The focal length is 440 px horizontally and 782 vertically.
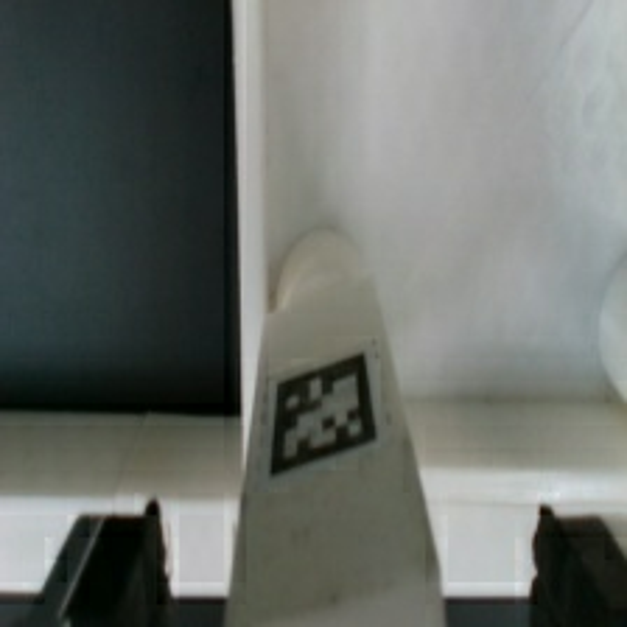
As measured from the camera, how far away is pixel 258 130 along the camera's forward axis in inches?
4.42

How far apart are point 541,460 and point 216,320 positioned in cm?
11.0

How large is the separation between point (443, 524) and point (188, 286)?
3.71 inches

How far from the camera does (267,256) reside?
145mm

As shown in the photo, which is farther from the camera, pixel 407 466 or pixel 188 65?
pixel 188 65

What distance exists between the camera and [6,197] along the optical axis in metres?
0.140

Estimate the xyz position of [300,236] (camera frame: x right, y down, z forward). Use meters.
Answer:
(-0.006, -0.013, 0.144)

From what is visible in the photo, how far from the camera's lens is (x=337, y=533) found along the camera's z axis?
0.069m

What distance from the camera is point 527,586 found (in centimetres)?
14.7

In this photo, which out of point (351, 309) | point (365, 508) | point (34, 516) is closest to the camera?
point (365, 508)

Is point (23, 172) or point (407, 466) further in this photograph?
point (23, 172)

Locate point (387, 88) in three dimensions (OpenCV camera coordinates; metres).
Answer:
(0.021, -0.038, 0.136)

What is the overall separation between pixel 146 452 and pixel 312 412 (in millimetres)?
82

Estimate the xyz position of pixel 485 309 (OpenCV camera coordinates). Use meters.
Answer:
(0.058, 0.000, 0.153)

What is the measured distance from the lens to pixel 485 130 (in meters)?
0.141

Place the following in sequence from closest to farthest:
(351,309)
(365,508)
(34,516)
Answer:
(365,508) < (351,309) < (34,516)

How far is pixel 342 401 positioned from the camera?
0.088 meters

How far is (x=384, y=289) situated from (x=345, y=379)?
61 mm

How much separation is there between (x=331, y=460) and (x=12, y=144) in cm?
12.1

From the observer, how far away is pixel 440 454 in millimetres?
142

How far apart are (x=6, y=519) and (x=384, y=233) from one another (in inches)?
5.00

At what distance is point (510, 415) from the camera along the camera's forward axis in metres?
0.156
